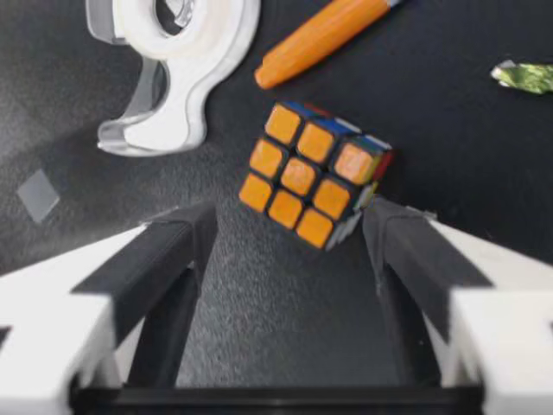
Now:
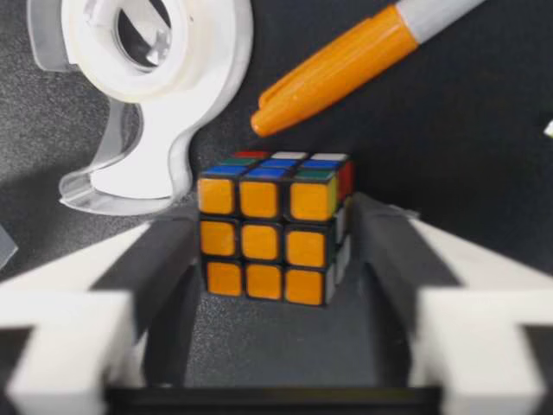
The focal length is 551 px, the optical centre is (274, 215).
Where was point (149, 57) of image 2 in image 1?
[176, 21]
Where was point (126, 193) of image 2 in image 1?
[152, 143]
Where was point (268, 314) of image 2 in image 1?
[265, 252]
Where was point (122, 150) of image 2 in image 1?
[151, 107]
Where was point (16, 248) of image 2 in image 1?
[58, 199]
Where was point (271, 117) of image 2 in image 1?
[272, 70]
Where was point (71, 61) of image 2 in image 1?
[117, 35]
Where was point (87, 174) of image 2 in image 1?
[122, 127]
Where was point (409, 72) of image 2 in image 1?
[386, 33]
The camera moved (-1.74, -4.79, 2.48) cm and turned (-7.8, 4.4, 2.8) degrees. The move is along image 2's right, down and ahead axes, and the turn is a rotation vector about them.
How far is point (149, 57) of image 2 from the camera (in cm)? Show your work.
In image 1: (176, 21)
Lens distortion: small
Corrected for the turn = (176, 21) rotated by (7.8, -4.4, -2.8) degrees = (112, -66)
Shift in y = -66 - 57 = -123 px
Pixels from centre = -66 - 215 = -281 px
Depth = (focal length * move down - pixels from centre * move ahead) / shift = (551 * (-4.79) - (-281) * 2.48) / (-123) = (-2639.29 - (-696.88)) / (-123) = -1942.41 / (-123) = 15.8 cm
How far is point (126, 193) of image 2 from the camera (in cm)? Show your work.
In image 1: (152, 143)
Lens distortion: small
Corrected for the turn = (152, 143) rotated by (7.8, -4.4, -2.8) degrees = (97, 70)
Shift in y = 70 - 193 = -123 px
Pixels from centre = 70 - 215 = -145 px
Depth = (focal length * move down - pixels from centre * move ahead) / shift = (551 * (-4.79) - (-145) * 2.48) / (-123) = (-2639.29 - (-359.6)) / (-123) = -2279.69 / (-123) = 18.5 cm
